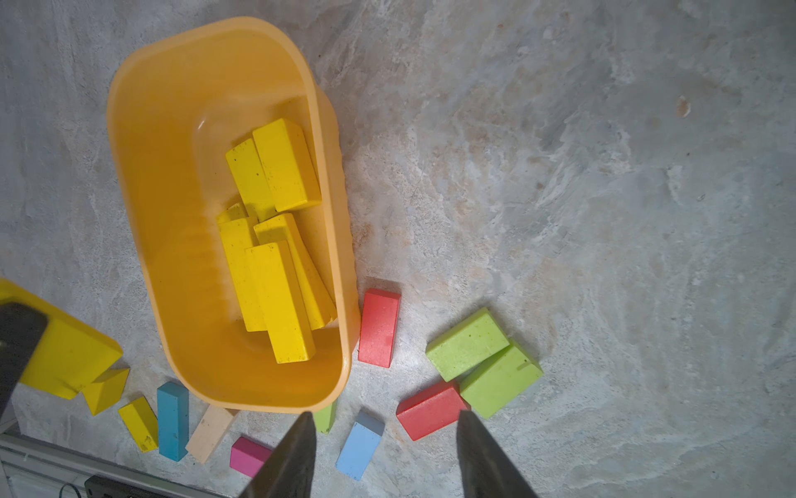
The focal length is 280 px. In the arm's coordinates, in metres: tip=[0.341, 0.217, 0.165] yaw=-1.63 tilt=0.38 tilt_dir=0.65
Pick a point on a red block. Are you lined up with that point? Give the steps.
Red block: at (429, 410)
Spot straight below the gripper: (433, 291)
Error right in the picture: about 0.002 m
Error up in the picture: about -0.096 m
Picture right, in the arm's axes = (cos(yaw), sin(yaw)) = (cos(-1.63), sin(-1.63)) = (-0.059, -0.998)
Picture up, in the arm's axes = (-sin(yaw), cos(yaw)) = (0.998, -0.059)
Move = error right * picture right + error up * picture up = 0.002 * (-0.059, -0.998) + (-0.096) * (0.998, -0.059) = (-0.096, 0.004) m
New position = tip + move = (0.341, 0.217) + (-0.096, 0.004) = (0.245, 0.221) m
Distance to move = sqrt((-0.096)^2 + 0.004^2) = 0.096 m
Lined up (within 0.02 m)? 0.096 >= 0.02, so no
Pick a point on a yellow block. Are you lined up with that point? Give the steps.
Yellow block: at (280, 140)
Spot straight below the gripper: (433, 291)
Error right in the picture: about -0.111 m
Error up in the picture: about 0.110 m
Picture right, in the arm's axes = (cos(yaw), sin(yaw)) = (cos(-1.63), sin(-1.63)) = (-0.059, -0.998)
Picture up, in the arm's axes = (-sin(yaw), cos(yaw)) = (0.998, -0.059)
Move = error right * picture right + error up * picture up = -0.111 * (-0.059, -0.998) + 0.110 * (0.998, -0.059) = (0.116, 0.104) m
New position = tip + move = (0.341, 0.217) + (0.116, 0.104) = (0.457, 0.321) m
Distance to move = sqrt(0.116^2 + 0.104^2) = 0.156 m
Lined up (within 0.02 m)? 0.156 >= 0.02, so no
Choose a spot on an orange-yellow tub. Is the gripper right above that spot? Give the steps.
Orange-yellow tub: at (205, 85)
Spot straight below the gripper: (433, 291)
Error right in the picture: about -0.176 m
Error up in the picture: about 0.151 m
Picture right, in the arm's axes = (cos(yaw), sin(yaw)) = (cos(-1.63), sin(-1.63)) = (-0.059, -0.998)
Picture up, in the arm's axes = (-sin(yaw), cos(yaw)) = (0.998, -0.059)
Move = error right * picture right + error up * picture up = -0.176 * (-0.059, -0.998) + 0.151 * (0.998, -0.059) = (0.161, 0.167) m
New position = tip + move = (0.341, 0.217) + (0.161, 0.167) = (0.502, 0.384) m
Distance to move = sqrt(0.161^2 + 0.167^2) = 0.232 m
Lined up (within 0.02 m)? 0.232 >= 0.02, so no
